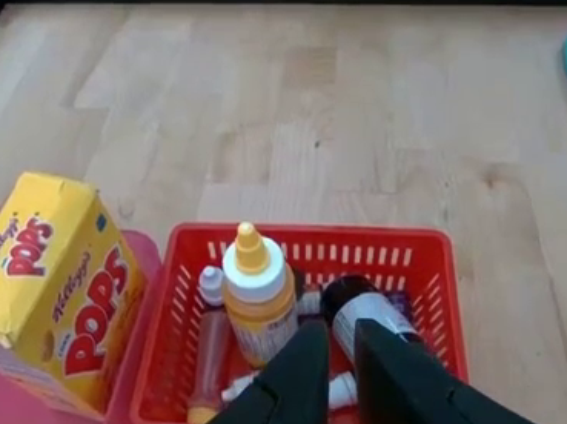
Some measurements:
How far must you still advance to be level with the orange basket located at (400, 257)? In cm, please.
16.6 cm.
Does the end effector need a leftward or rightward shift to align with the yellow-capped bottle located at (260, 283)?
Left.
Is the orange basket located at (400, 257) left or right of the gripper, and by how much? In cm, please.
Right: 5.1 cm.
Along the gripper's pointing direction, would the yellow-capped bottle located at (260, 283) lie beyond a 4.3 cm advance? Reply YES or NO.
YES.
